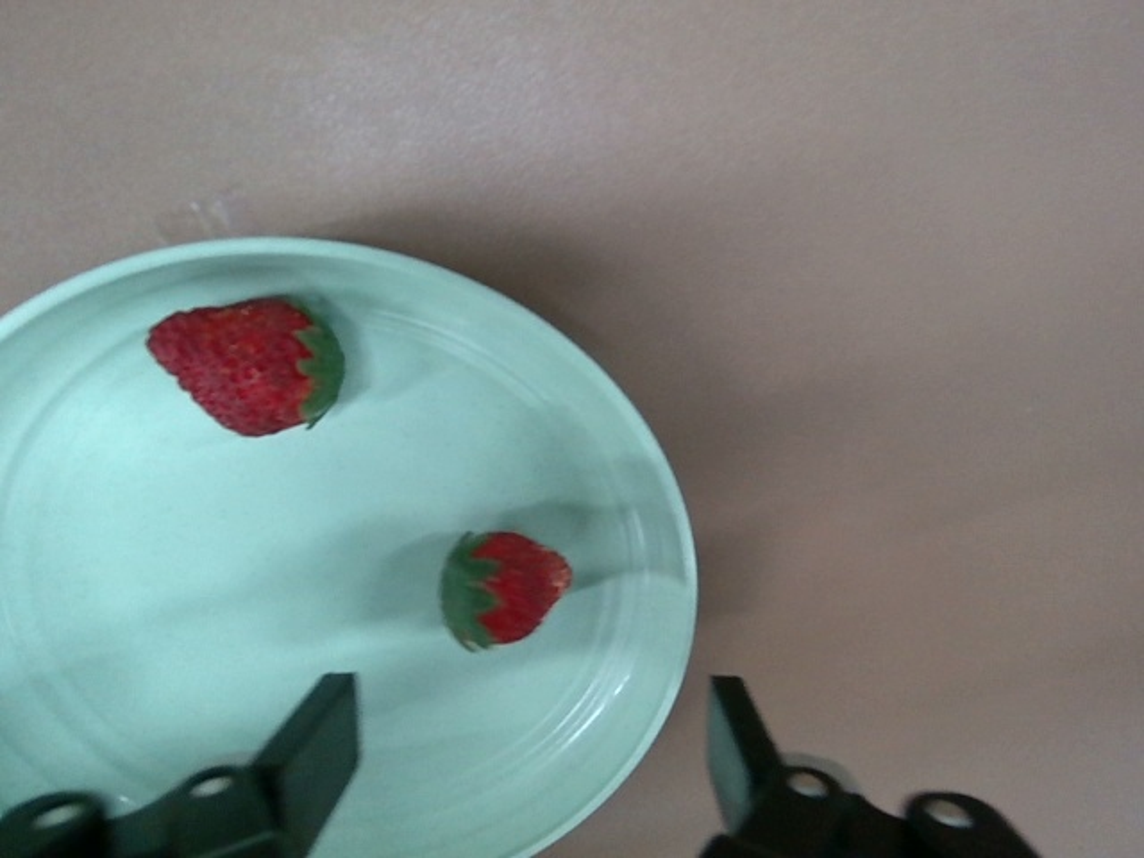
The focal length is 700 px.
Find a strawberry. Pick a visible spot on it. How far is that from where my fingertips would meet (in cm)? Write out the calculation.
Where the fingertips would meet: at (534, 698), depth: about 16.4 cm
Strawberry: at (256, 361), depth: about 15.0 cm
Ahead = object depth - fingertip depth = 15.0 - 16.4 = -1.4 cm
Right of the fingertips: about -6.0 cm
Down from the fingertips: about -7.9 cm
Distance = sqrt(ahead^2 + right^2 + down^2) = sqrt((-1.4)^2 + (-6.0)^2 + (-7.9)^2) = 10.0 cm
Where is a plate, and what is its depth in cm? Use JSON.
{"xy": [192, 567], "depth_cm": 18.7}
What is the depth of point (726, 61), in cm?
17.3
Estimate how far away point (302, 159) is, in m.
0.166
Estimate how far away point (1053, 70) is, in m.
0.186
